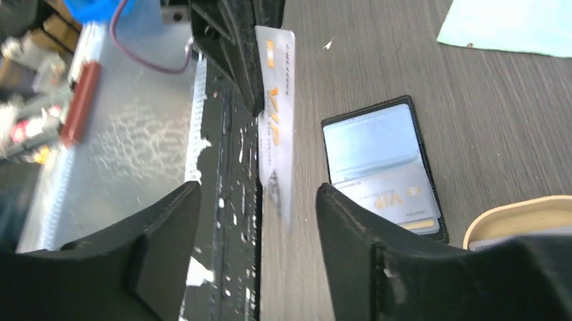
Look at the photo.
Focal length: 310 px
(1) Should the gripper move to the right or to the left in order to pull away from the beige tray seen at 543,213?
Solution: left
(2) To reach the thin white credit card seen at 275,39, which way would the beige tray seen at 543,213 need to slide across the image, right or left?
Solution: left
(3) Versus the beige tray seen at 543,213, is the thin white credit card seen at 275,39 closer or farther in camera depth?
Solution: closer
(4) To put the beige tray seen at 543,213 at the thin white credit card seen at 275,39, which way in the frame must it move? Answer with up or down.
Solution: up
